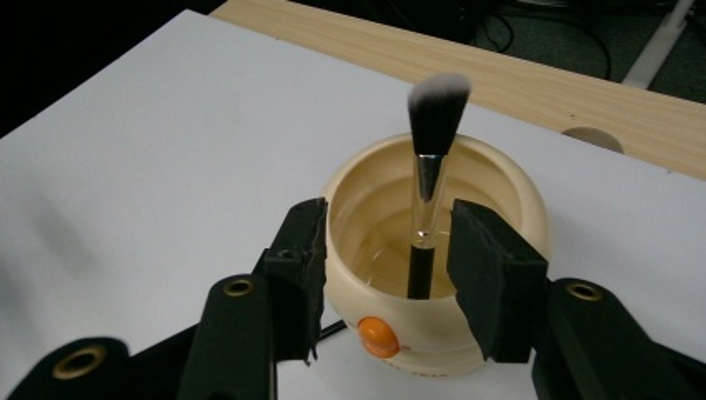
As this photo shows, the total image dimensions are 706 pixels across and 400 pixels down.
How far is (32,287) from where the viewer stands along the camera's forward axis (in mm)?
306

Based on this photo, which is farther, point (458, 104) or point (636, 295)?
point (636, 295)

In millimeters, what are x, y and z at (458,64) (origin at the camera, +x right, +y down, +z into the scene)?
(111, -142, 378)

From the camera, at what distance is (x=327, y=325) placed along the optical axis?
0.759ft

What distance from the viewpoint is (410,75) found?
383mm

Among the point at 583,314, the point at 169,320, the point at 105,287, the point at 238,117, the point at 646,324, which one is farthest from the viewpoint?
the point at 238,117

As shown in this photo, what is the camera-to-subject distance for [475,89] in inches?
13.91

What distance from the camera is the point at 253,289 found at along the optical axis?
0.223 feet

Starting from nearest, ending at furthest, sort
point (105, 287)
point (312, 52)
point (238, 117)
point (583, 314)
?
point (583, 314)
point (105, 287)
point (238, 117)
point (312, 52)

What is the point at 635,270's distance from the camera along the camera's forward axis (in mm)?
212

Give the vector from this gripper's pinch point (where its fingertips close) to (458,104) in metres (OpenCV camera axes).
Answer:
(0.035, -0.046, 0.037)

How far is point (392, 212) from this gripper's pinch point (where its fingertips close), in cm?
10.4

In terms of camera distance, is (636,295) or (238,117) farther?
(238,117)

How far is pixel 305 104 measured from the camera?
0.36 metres

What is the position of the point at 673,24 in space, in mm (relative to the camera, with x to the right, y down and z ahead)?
(1076, -589, 1208)

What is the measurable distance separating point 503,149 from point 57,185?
0.44 metres

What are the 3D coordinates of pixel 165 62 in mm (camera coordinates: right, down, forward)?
(-242, -178, 467)

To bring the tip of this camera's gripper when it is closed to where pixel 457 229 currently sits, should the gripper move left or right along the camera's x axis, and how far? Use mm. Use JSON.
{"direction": "right", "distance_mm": 18}

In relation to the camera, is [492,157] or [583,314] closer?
[583,314]

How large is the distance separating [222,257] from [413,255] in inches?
6.57

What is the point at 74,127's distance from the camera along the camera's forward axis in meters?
0.43

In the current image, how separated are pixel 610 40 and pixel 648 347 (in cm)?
166.1

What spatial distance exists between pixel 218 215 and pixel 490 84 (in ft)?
0.92

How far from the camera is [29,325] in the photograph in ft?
0.94

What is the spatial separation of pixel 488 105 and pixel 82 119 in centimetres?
46.5

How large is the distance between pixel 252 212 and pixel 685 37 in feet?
5.42

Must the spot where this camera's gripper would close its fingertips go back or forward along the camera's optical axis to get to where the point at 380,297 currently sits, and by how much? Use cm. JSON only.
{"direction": "forward", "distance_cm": 2.0}
